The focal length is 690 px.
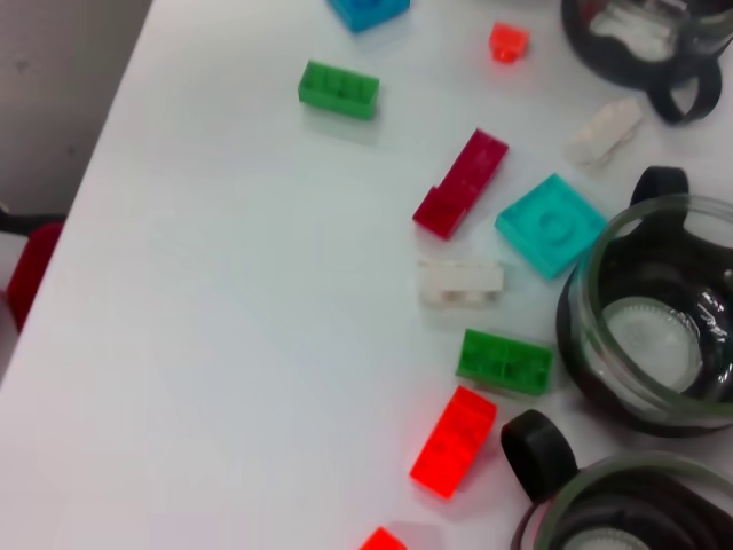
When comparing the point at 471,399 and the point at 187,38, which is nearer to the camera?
the point at 471,399

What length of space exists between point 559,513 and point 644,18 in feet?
0.725

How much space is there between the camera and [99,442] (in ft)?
0.789

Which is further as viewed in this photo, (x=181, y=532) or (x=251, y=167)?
(x=251, y=167)

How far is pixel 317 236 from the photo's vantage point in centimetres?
27.9

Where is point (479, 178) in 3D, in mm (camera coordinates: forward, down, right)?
(281, -41, 43)

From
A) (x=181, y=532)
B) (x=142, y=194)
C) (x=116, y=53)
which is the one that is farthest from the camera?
(x=116, y=53)

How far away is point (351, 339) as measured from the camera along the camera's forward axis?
0.851 feet

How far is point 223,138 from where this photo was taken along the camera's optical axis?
299 mm

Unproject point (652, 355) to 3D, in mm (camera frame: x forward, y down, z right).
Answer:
(259, 28, 103)

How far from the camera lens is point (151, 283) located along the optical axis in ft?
0.879

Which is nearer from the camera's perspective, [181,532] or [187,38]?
[181,532]

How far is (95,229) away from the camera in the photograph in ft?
0.911

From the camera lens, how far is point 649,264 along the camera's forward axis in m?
0.256

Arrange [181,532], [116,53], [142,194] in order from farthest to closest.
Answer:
[116,53] > [142,194] > [181,532]

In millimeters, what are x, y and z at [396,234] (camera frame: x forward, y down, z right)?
(280, -18, 9)

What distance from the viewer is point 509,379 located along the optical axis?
0.797 ft

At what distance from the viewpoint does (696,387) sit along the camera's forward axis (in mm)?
249

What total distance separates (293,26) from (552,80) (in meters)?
0.122

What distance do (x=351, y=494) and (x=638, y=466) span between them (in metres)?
0.092

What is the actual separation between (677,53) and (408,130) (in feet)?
0.369

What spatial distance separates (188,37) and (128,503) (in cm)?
20.8

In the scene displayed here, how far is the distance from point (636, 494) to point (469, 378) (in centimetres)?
6.5
